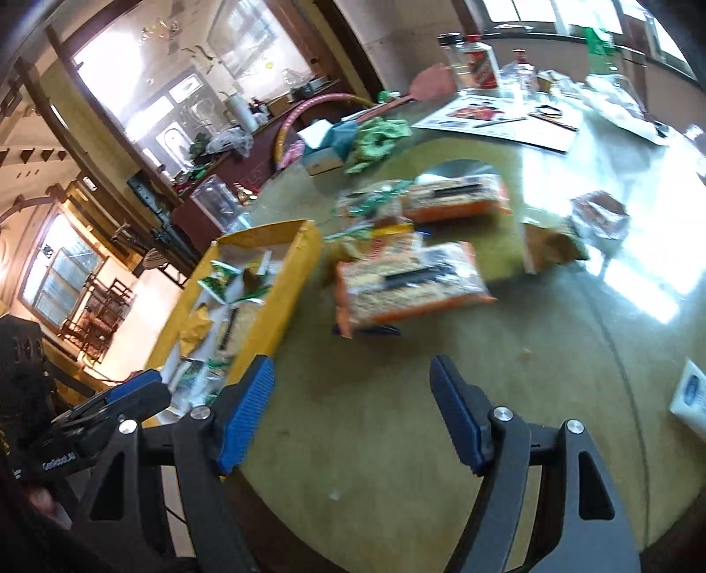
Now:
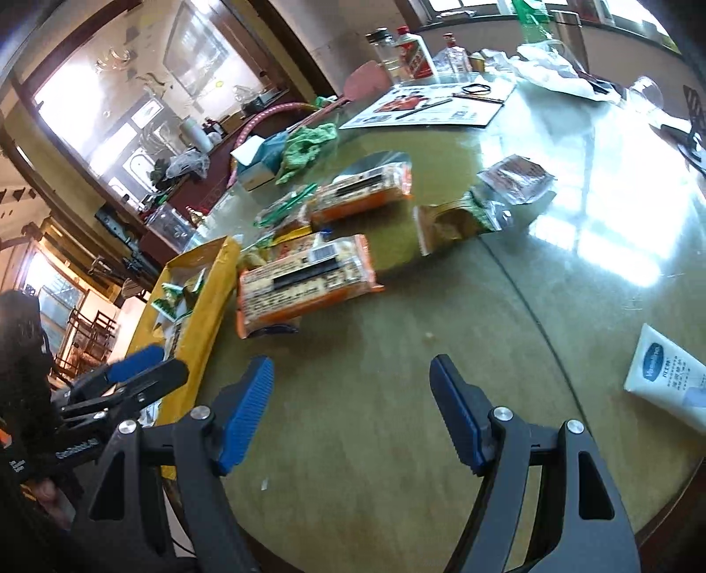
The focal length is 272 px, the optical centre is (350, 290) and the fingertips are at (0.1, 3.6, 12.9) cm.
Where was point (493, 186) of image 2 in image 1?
[582, 216]
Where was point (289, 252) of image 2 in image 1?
[384, 248]
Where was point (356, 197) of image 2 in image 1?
[456, 202]
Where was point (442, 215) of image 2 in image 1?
[550, 238]
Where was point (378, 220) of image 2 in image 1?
[468, 229]
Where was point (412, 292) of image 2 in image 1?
[509, 307]
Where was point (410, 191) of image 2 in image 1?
[508, 206]
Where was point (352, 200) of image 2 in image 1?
[452, 204]
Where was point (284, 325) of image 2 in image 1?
[390, 328]
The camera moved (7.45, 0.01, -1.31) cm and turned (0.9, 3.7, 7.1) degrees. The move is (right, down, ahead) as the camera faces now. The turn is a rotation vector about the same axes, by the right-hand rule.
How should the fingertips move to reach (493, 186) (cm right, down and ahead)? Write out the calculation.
Match in image 1: (582, 216)
Lens distortion: too large to triangulate
Depth by eye ~ 22.0 cm
Right of the camera ~ 13.7 cm
Down from the camera ~ -10.0 cm
From the fingertips = (right, down, depth) - fingertips = (13.7, -10.0, 22.0) - (0.1, 3.6, 12.9) = (13.6, -13.6, 9.1) cm
Would closing now pinch that exact spot? no
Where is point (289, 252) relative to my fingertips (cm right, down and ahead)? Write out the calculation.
Match in image 1: (384, 248)
Lens distortion: small
Without the rotation = (384, 248) rotated by (-0.9, -3.7, -7.1) degrees = (361, 250)
Disparity in x = 361 - 289 = 72 px
Pixels from centre = 361 - 350 = 11 px
Depth = (focal length * move right - pixels from centre * move ahead) / disparity = (272 * 7.45 - 11 * (-1.31)) / 72 = (2026.4 - (-14.41)) / 72 = 2040.81 / 72 = 28.3 cm
Right of the camera ~ -6.5 cm
Down from the camera ~ -4.1 cm
From the fingertips = (right, down, depth) - fingertips = (-6.5, -4.1, 28.3) - (0.1, 3.6, 12.9) = (-6.6, -7.7, 15.4) cm
Would closing now pinch that exact spot? no
